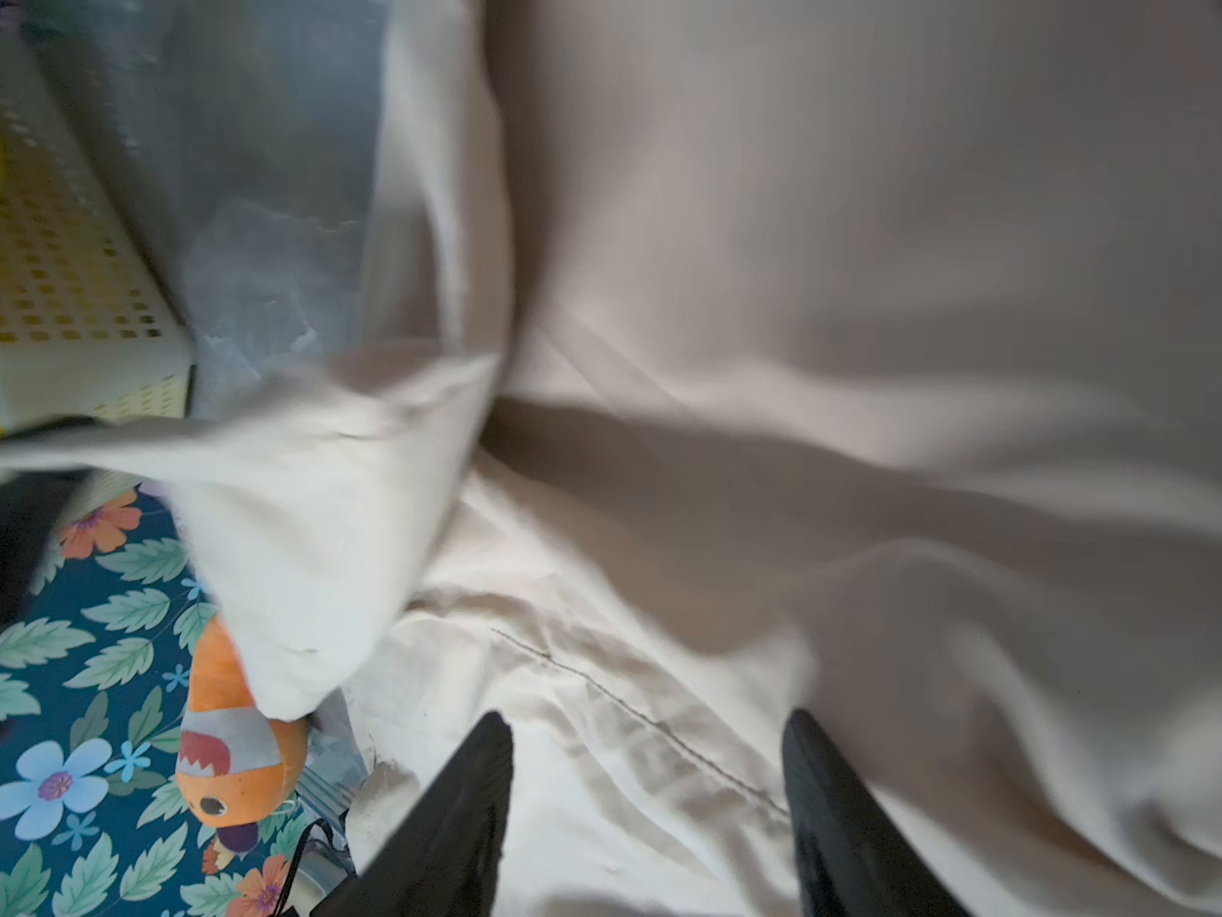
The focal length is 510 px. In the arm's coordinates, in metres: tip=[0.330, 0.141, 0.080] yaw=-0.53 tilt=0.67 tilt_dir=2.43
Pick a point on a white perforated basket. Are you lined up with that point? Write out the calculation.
White perforated basket: pixel (69, 335)
Where the gripper would land if it went straight down: (781, 565)
Offset right in the picture ≈ -0.444 m
Offset up in the picture ≈ 0.027 m
Picture right, in the arm's axes = (cos(yaw), sin(yaw)) = (cos(-0.53), sin(-0.53)) = (0.863, -0.506)
Picture up, in the arm's axes = (-sin(yaw), cos(yaw)) = (0.506, 0.863)
Move = offset right · picture right + offset up · picture up = -0.444 · (0.863, -0.506) + 0.027 · (0.506, 0.863) = (-0.370, 0.248) m
Goal = tip + move = (0.330, 0.141) + (-0.370, 0.248) = (-0.040, 0.389) m
Length of the move = √((-0.370)² + 0.248²) = 0.445 m
Lined up (within 0.02 m)? 0.445 ≥ 0.02, so no
